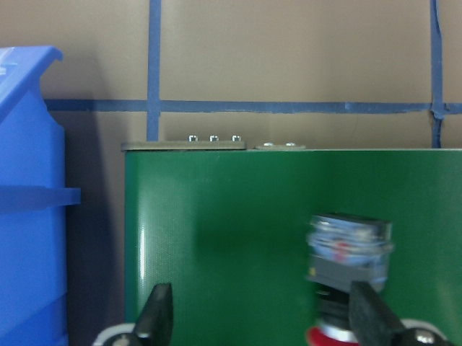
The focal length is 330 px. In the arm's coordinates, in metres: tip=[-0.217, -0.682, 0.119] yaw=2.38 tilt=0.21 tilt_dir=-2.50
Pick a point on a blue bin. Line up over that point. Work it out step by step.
Blue bin: pixel (34, 194)
Spot straight below the gripper: (251, 273)
Offset right in the image ≈ -0.134 m
Offset up in the image ≈ 0.052 m
Image right, in the arm's axes = (cos(yaw), sin(yaw)) = (cos(2.38), sin(2.38)) = (-0.724, 0.690)
Image up, in the arm's axes = (-sin(yaw), cos(yaw)) = (-0.690, -0.724)
Move = offset right × image right + offset up × image up = -0.134 × (-0.724, 0.690) + 0.052 × (-0.690, -0.724) = (0.061, -0.130) m
New position = tip + move = (-0.217, -0.682) + (0.061, -0.130) = (-0.156, -0.812) m
Distance to move = √(0.061² + (-0.130)²) = 0.144 m
Already lined up (within 0.02 m)? 0.144 ≥ 0.02, so no
